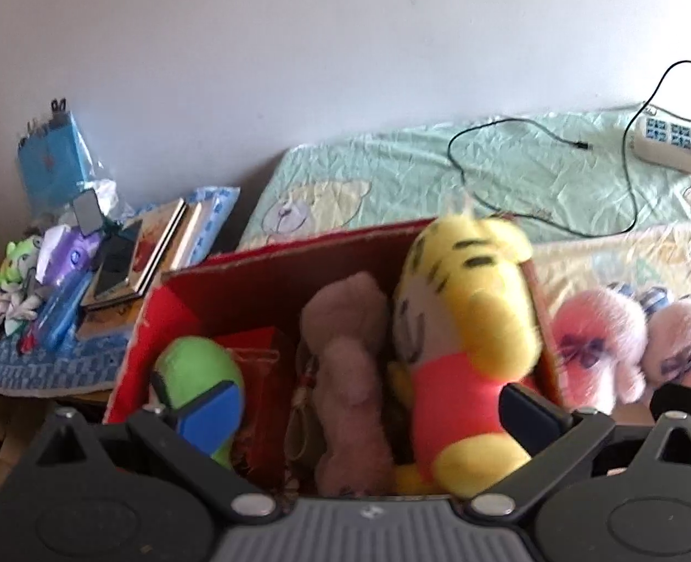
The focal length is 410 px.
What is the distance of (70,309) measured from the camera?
21.70 inches

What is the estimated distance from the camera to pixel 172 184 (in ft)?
2.62

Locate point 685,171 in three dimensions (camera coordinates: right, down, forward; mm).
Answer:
(467, -156, 407)

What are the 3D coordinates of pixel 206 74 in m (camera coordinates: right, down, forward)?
(-0.245, -0.354, 0.615)

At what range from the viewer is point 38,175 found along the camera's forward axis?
0.72m

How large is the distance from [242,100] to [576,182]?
54.7 centimetres

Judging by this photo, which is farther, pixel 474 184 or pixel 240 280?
pixel 474 184

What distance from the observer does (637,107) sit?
524 millimetres

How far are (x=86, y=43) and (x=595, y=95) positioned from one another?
0.92 m

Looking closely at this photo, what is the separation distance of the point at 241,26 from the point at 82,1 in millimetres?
339

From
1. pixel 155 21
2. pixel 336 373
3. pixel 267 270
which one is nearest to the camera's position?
pixel 336 373

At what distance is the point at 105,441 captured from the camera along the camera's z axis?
0.08 meters

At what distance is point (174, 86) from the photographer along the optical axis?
0.63 meters

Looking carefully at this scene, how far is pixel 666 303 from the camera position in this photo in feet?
0.91

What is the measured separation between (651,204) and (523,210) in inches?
6.85

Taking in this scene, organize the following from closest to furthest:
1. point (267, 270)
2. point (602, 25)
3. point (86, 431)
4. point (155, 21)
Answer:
1. point (86, 431)
2. point (267, 270)
3. point (602, 25)
4. point (155, 21)

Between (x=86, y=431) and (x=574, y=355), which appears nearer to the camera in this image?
(x=86, y=431)

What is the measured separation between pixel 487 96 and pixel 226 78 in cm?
43.7

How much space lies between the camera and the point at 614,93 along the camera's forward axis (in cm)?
52.3

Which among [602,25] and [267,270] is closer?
[267,270]

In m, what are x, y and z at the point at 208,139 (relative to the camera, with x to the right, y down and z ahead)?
(-0.262, -0.267, 0.714)

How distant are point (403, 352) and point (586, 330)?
0.479 feet

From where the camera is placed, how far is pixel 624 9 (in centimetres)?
41.3
